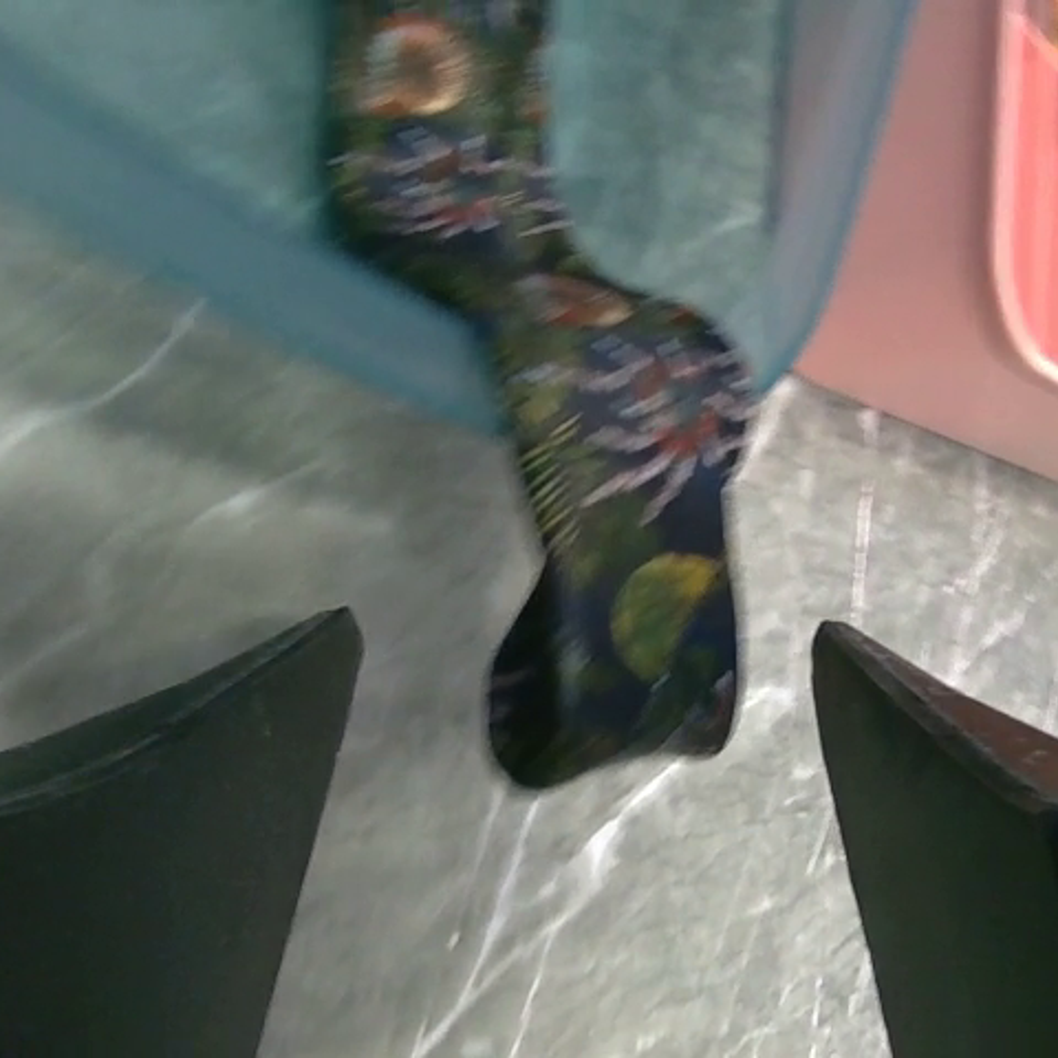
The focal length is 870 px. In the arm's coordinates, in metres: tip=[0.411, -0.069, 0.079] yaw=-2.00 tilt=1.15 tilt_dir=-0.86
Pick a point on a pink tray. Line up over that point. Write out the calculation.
Pink tray: pixel (966, 320)
Spot straight below the gripper: (580, 637)
Offset right in the image ≈ 0.121 m
Offset up in the image ≈ 0.083 m
Image right, in the arm's axes = (cos(yaw), sin(yaw)) = (cos(-2.00), sin(-2.00)) = (-0.416, -0.909)
Image up, in the arm's axes = (-sin(yaw), cos(yaw)) = (0.909, -0.416)
Move = offset right × image right + offset up × image up = 0.121 × (-0.416, -0.909) + 0.083 × (0.909, -0.416) = (0.025, -0.145) m
Goal = tip + move = (0.411, -0.069) + (0.025, -0.145) = (0.436, -0.214) m
Length of the move = √(0.025² + (-0.145)²) = 0.147 m
Lined up before the move (within 0.02 m)? 0.147 ≥ 0.02, so no
